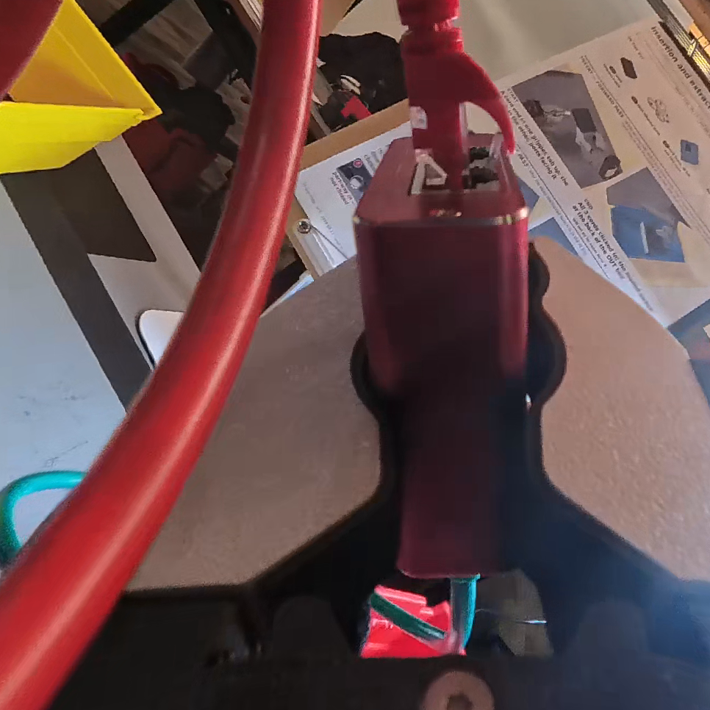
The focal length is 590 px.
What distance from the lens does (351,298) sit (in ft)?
0.36

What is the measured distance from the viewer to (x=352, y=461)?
0.08 m

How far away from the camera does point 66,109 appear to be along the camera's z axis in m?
0.42

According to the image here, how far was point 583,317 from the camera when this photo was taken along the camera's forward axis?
0.318ft

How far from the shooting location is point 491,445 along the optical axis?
0.288 feet

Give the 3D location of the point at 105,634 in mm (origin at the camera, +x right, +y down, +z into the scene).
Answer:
(-23, 26, 67)

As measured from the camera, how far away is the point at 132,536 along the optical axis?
5.6 centimetres

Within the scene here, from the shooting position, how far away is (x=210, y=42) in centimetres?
238.4

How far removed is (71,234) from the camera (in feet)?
1.74

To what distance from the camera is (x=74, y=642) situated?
53mm
